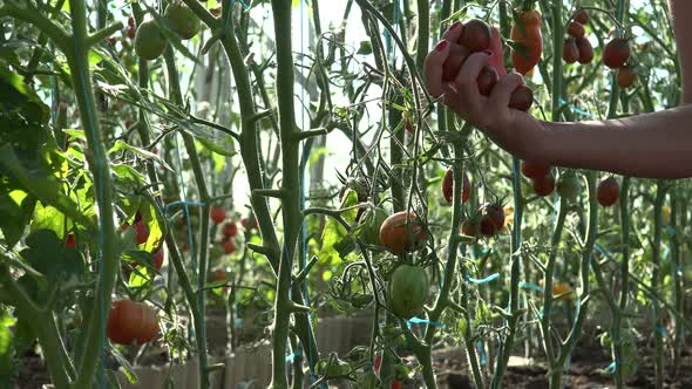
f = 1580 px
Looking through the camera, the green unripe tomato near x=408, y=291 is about 1.693 meters away.
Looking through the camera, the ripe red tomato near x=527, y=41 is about 1.891 meters away.
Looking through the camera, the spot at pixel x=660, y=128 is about 1.593 meters away.
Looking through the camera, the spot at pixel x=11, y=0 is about 1.428 meters away.
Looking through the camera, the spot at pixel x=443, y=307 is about 2.095 meters away.
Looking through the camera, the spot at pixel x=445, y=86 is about 1.553 meters away.
